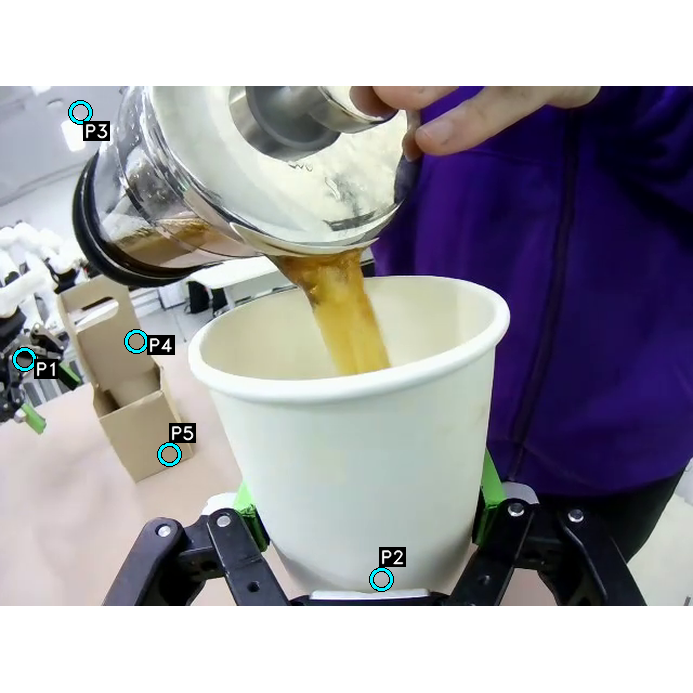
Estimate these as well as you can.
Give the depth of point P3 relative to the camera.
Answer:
Close to 2579 mm.
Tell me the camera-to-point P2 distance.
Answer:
Point P2 sits about 90 mm away.
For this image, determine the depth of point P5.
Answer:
About 407 mm from the camera.
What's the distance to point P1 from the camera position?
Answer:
Estimated at 367 mm.
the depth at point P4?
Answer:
The camera is 434 mm from point P4.
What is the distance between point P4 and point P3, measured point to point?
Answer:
My estimate is 3850 mm.
